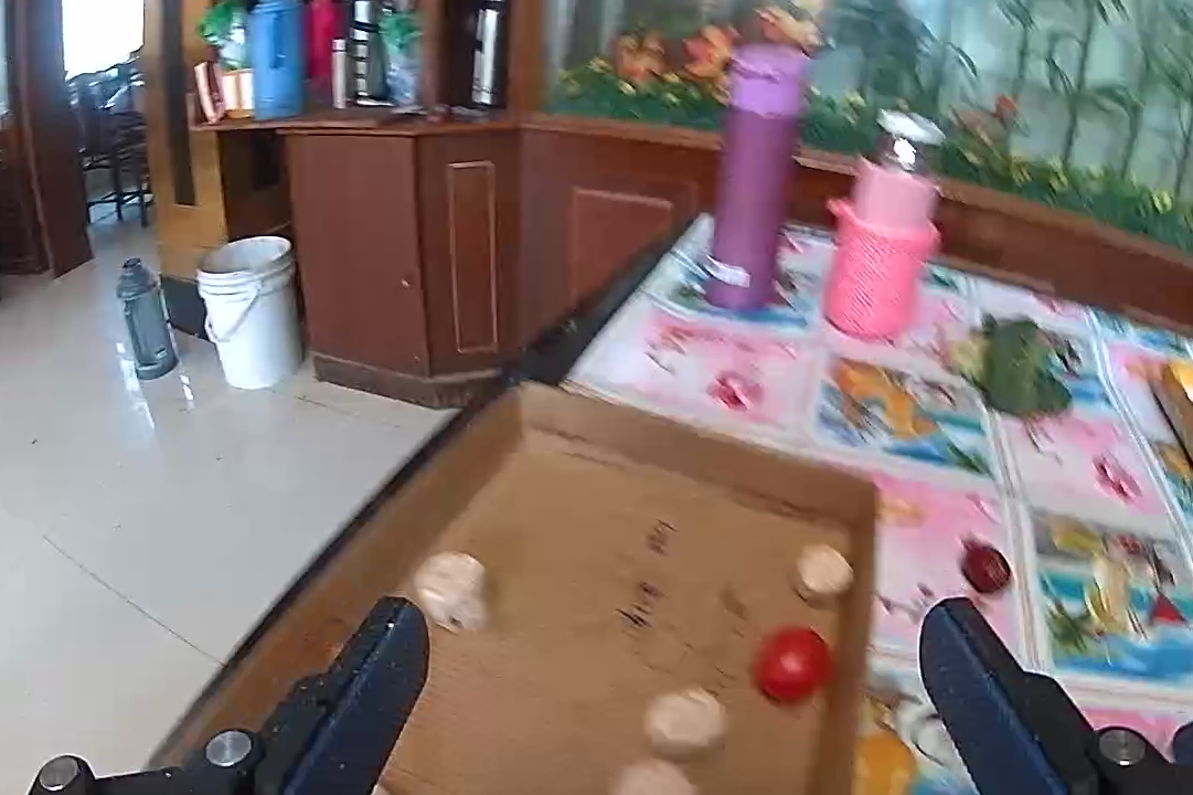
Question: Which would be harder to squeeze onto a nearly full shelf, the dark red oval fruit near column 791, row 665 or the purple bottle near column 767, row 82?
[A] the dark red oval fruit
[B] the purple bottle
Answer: B

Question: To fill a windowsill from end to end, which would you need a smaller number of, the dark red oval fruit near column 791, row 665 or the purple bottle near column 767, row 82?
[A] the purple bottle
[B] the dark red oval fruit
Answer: A

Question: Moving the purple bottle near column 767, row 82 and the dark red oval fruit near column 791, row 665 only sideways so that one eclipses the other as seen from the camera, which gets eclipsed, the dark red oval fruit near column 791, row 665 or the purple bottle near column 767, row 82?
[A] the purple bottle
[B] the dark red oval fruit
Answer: A

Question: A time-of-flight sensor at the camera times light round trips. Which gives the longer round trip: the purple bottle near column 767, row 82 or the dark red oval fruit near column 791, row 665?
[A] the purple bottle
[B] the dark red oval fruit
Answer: A

